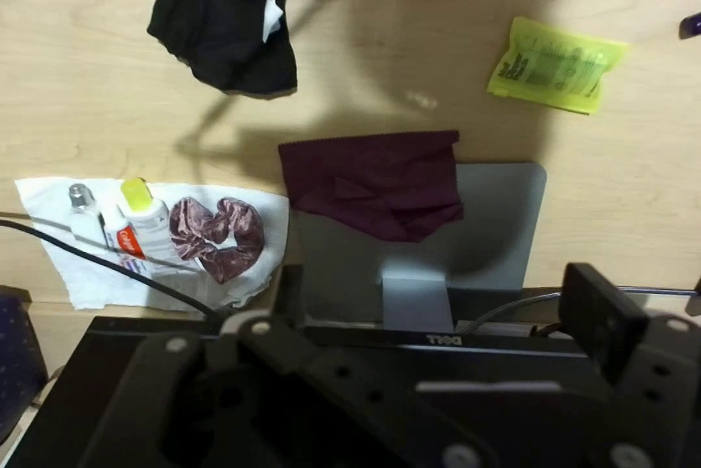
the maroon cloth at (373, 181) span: 16.5 centimeters
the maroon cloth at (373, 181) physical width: 9.7 centimeters
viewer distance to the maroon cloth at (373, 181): 46.2 centimeters
